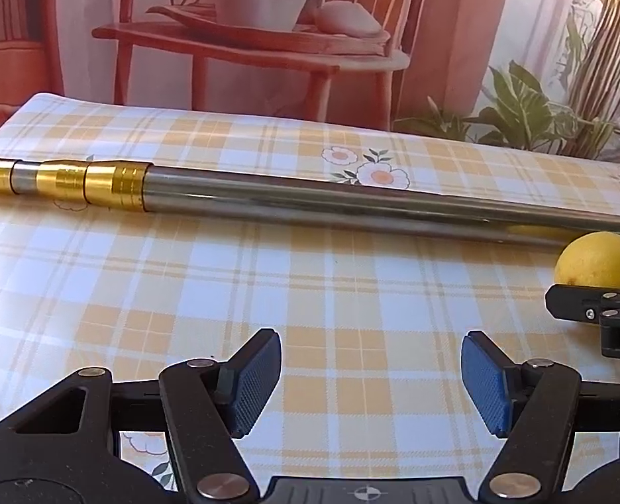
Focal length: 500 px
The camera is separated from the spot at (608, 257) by 0.23 m.
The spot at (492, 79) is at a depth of 0.66 m.
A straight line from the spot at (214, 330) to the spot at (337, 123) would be 0.55 m long.
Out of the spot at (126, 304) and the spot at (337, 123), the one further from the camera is the spot at (337, 123).
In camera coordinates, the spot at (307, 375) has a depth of 0.23 m.
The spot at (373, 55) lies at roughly 0.66 m from the camera.
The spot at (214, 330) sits 0.24 m from the camera.
